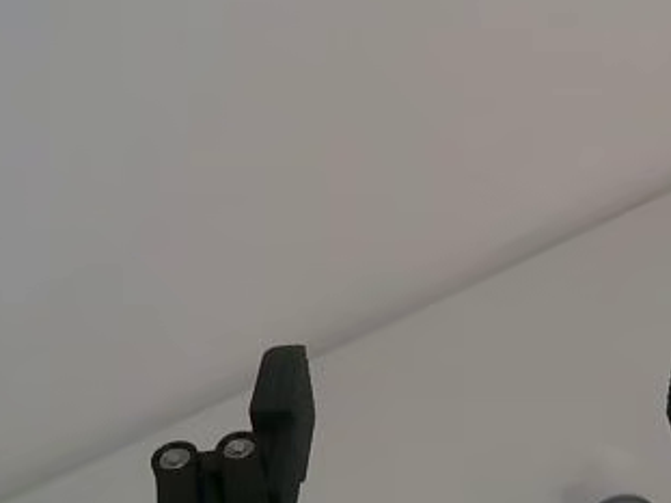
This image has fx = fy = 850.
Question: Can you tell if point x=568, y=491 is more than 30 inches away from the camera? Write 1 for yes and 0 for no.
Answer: 0

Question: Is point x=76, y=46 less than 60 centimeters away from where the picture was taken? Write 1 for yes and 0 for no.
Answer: 1

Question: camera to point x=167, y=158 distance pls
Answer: The depth is 34.9 centimeters.

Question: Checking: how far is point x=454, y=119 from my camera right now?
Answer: About 41.2 centimeters from the camera.

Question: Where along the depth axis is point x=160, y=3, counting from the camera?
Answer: 32.6 centimeters.

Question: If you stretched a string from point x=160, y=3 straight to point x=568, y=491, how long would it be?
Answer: 23.1 centimeters

